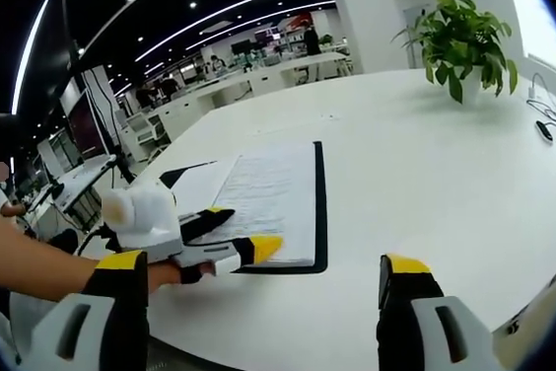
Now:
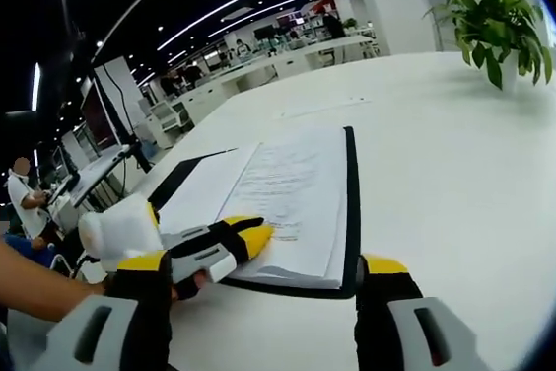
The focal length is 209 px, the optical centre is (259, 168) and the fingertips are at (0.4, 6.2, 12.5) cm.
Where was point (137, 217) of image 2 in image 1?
[162, 198]
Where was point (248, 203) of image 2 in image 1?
[233, 205]
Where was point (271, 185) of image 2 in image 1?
[252, 191]
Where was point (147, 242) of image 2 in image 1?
[170, 221]
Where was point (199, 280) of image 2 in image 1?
[204, 269]
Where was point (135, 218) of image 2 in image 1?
[160, 199]
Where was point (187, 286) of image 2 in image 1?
[193, 272]
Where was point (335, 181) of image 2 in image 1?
[306, 187]
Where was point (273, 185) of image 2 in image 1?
[253, 191]
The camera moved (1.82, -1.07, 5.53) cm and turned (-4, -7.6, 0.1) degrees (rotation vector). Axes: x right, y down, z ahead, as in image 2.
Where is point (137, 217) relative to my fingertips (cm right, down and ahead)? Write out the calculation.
In image 1: (162, 198)
Lens distortion: too large to triangulate
Depth ≈ 14.5 cm
Right of the camera ≈ -9.9 cm
Down from the camera ≈ 4.0 cm
Offset = (right, down, depth) − fingertips = (-9.9, 4.0, 14.5) − (0.4, 6.2, 12.5) = (-10.3, -2.2, 2.0) cm
Would the fingertips close on that exact spot? no
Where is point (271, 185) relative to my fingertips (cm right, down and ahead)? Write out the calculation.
In image 1: (252, 191)
Lens distortion: small
With the camera's turn undone = (252, 191) rotated by (4, 7.6, -0.1) degrees = (280, 176)
Disparity in x = 280 − 271 = 9 px, too small to triangulate
Depth ≈ 31.3 cm
Right of the camera ≈ 1.8 cm
Down from the camera ≈ 2.7 cm
Offset = (right, down, depth) − fingertips = (1.8, 2.7, 31.3) − (0.4, 6.2, 12.5) = (1.4, -3.5, 18.8) cm
Would the fingertips close on that exact spot? no
